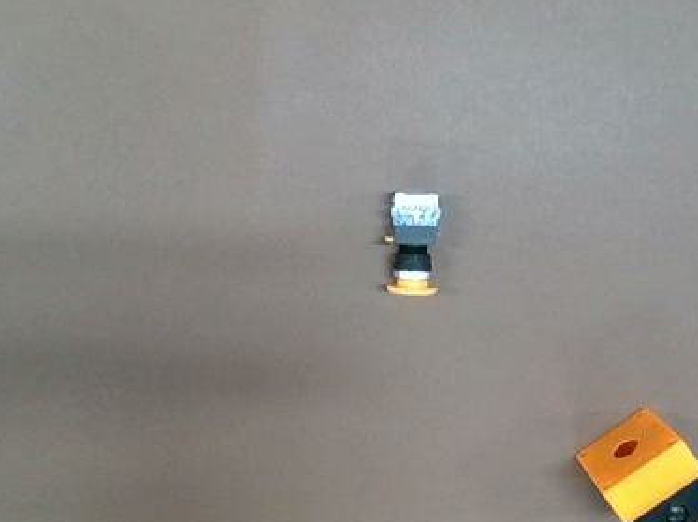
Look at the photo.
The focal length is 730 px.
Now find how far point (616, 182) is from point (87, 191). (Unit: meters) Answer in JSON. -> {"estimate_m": 0.407}
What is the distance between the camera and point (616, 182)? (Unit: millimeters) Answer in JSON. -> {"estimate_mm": 557}
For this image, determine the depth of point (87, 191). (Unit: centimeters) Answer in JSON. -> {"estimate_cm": 57.0}
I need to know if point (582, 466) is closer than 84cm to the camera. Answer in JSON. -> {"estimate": true}
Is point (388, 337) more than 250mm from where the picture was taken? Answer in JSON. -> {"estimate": true}
